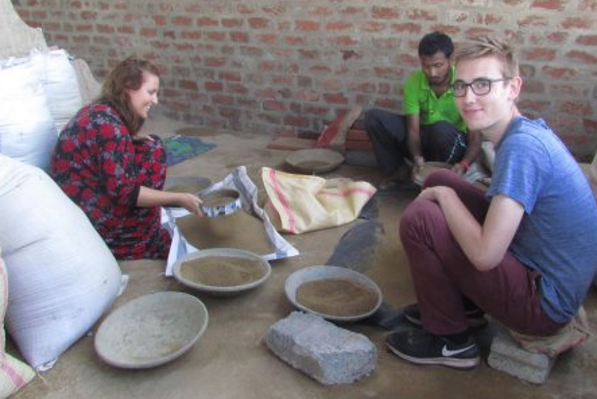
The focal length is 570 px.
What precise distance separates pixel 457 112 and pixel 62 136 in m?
2.15

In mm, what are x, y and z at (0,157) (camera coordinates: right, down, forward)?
(-1028, -148, 1992)

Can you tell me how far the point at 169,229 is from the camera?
2.84 meters

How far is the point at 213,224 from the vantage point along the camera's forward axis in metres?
2.76

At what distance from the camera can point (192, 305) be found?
7.07 feet

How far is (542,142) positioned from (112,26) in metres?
4.36

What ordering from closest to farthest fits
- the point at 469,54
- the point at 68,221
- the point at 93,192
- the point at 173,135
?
1. the point at 469,54
2. the point at 68,221
3. the point at 93,192
4. the point at 173,135

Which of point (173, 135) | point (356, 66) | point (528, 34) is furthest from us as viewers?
point (173, 135)

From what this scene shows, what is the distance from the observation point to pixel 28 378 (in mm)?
1921

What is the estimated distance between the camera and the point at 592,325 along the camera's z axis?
2148 millimetres

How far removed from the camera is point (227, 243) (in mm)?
2728

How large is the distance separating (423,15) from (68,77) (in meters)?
2.20

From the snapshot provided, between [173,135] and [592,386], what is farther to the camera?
[173,135]

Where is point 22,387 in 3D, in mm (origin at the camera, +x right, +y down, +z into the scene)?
(-897, 610, 1905)

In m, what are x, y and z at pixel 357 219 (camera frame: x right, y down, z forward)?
(0.33, 0.11, 3.14)

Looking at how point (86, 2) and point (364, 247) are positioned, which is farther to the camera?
point (86, 2)

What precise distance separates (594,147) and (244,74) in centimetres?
262

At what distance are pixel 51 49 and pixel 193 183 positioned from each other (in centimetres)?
109

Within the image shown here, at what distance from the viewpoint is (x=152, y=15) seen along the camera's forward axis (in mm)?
4763

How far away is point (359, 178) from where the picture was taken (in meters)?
3.70

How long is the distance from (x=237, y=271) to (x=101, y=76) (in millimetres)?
3630

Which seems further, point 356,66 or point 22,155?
point 356,66

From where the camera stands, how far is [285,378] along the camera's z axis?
6.37ft
